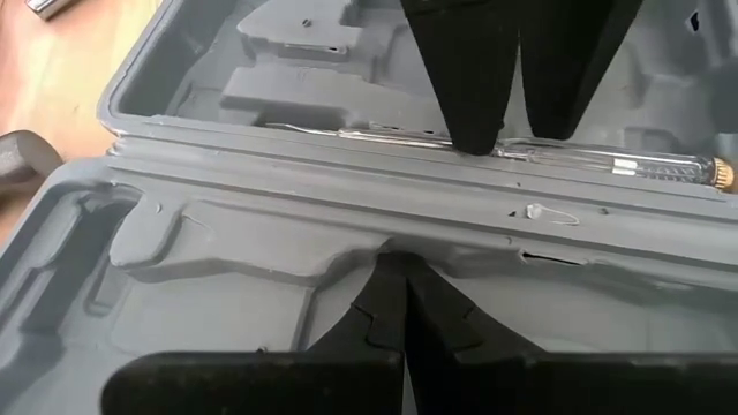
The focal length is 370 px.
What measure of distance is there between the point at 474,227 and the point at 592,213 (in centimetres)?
2.9

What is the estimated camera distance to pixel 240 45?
137 millimetres

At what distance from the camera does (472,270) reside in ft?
0.326

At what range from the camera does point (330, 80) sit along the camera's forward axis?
117mm

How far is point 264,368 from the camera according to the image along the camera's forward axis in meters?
0.034

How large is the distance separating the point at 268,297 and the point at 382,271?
3.2 centimetres

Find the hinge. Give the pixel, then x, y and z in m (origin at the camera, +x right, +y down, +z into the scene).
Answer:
[586,201], at (0.053, -0.002, 0.093)

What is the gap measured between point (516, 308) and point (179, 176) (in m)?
0.098

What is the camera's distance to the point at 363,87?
0.378ft

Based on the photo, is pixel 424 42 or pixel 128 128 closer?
pixel 424 42

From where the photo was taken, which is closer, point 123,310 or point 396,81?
point 123,310

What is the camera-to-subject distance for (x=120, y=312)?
0.106m

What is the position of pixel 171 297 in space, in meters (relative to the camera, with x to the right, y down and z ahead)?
(-0.056, 0.024, 0.104)

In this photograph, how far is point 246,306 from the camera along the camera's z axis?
0.326 ft

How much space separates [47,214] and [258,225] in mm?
67

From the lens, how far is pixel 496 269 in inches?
3.83

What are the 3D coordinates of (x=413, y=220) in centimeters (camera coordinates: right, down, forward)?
(1.0, 0.2, 9.6)
